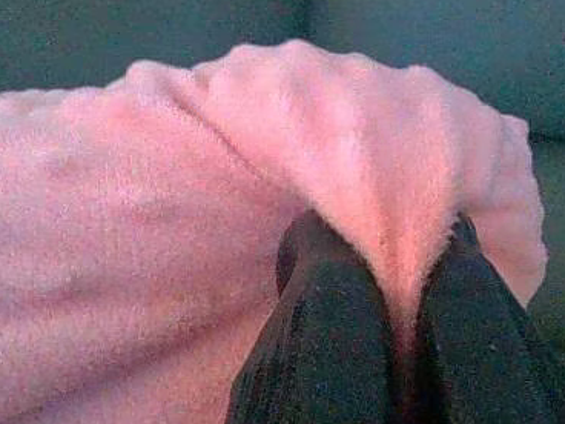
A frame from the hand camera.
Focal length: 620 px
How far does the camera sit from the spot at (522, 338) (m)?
0.066m
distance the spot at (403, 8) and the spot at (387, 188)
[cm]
58.1cm
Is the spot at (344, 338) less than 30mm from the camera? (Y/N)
N
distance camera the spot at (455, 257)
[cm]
7.5cm
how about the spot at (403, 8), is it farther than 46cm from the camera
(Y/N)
Y
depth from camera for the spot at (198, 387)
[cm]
9.5cm
